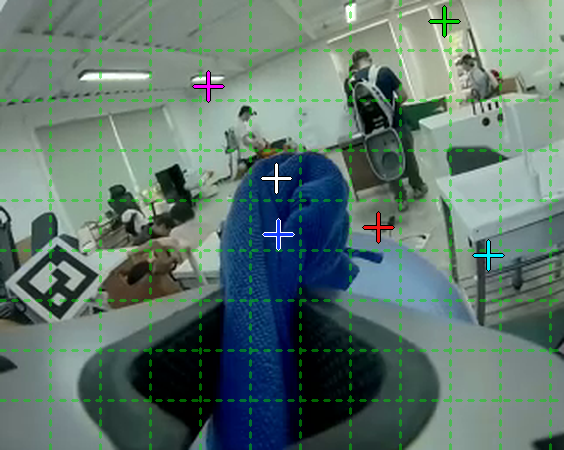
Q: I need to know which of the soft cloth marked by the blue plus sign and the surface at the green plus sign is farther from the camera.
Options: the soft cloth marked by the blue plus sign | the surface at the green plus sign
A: the surface at the green plus sign
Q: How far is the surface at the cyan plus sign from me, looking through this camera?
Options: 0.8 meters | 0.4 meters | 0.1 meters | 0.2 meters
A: 0.8 meters
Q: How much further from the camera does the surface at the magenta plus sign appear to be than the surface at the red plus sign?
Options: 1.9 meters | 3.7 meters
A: 1.9 meters
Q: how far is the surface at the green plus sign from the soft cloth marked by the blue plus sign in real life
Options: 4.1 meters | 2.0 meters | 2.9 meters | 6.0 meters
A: 6.0 meters
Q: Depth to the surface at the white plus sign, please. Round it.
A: 0.1 meters
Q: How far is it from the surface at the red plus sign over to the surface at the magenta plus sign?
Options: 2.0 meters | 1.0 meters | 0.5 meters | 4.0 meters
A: 4.0 meters
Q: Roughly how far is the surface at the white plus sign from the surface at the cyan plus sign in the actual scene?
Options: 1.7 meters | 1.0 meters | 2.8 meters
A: 1.0 meters
